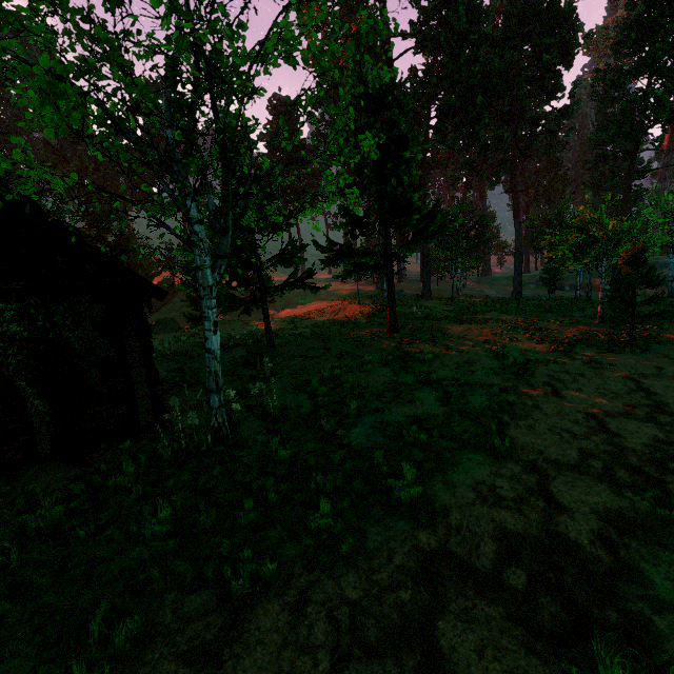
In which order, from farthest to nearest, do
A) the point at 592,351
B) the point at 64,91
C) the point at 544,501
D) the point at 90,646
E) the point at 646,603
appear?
the point at 592,351
the point at 544,501
the point at 646,603
the point at 90,646
the point at 64,91

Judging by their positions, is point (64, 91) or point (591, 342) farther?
point (591, 342)

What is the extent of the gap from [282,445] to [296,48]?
656 cm

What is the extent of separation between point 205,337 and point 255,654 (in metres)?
5.40

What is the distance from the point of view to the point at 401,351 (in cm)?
1387

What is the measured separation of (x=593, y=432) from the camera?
7.11m

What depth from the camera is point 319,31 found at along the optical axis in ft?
116

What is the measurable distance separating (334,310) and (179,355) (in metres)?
15.7

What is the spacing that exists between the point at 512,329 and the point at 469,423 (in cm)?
984

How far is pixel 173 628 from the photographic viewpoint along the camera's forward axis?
146 inches

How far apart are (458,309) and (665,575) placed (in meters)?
20.2

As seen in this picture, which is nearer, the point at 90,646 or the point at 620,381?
the point at 90,646

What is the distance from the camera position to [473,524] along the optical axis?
493 centimetres

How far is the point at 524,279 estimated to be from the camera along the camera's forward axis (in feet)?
144

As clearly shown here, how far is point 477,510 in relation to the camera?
202 inches

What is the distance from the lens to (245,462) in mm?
6762

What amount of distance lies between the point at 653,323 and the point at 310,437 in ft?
52.7

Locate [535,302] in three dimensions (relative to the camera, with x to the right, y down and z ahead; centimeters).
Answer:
(1538, -265, 2611)

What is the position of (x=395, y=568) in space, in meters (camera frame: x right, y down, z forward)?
(0.75, 2.98, 4.34)

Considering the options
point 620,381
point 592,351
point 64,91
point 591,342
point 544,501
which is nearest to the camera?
point 64,91

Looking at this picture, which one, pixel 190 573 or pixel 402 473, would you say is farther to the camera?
pixel 402 473

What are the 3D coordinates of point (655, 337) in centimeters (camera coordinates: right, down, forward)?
(1250, 2, 1323)

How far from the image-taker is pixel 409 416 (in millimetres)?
8477
